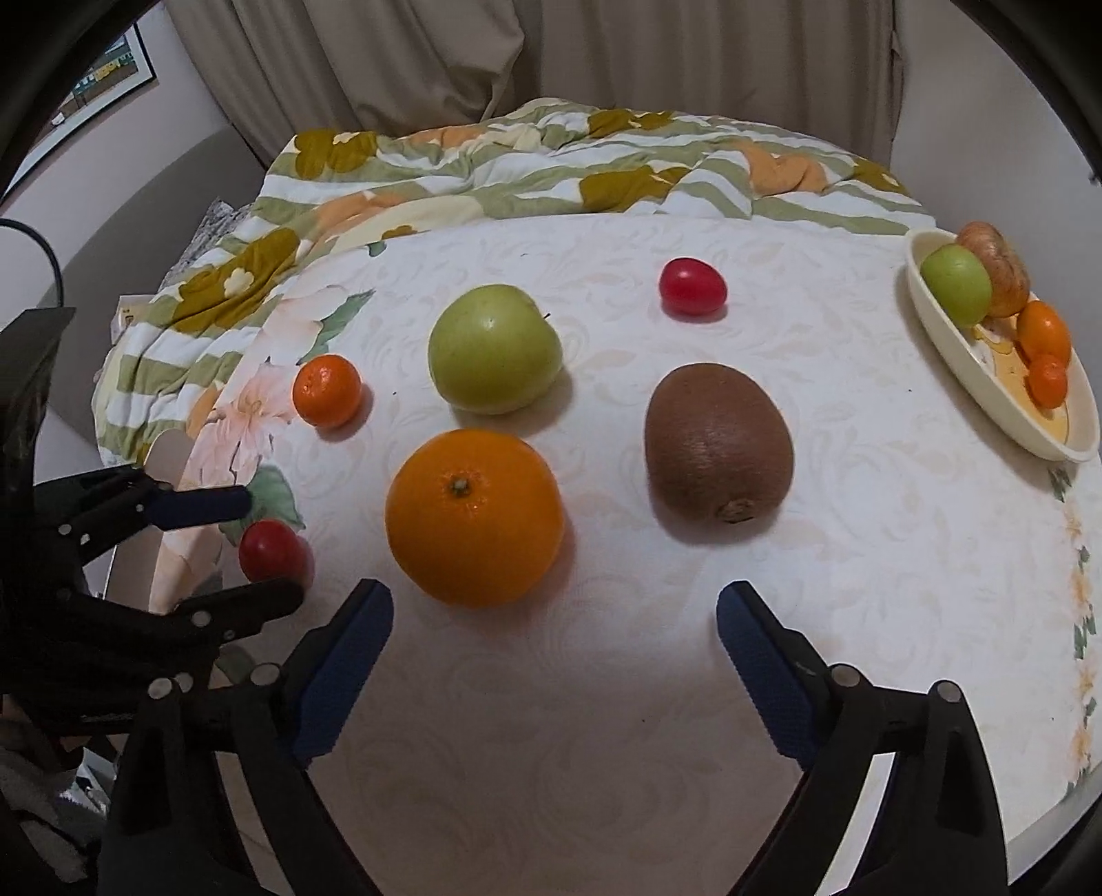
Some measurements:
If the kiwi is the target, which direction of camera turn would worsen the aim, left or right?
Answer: Left
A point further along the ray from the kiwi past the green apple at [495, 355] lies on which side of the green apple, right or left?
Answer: Left
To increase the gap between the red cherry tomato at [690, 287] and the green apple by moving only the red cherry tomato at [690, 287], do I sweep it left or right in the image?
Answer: Right
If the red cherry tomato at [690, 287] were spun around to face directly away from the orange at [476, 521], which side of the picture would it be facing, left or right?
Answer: Right
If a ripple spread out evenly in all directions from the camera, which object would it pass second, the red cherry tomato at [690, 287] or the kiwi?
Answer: The red cherry tomato
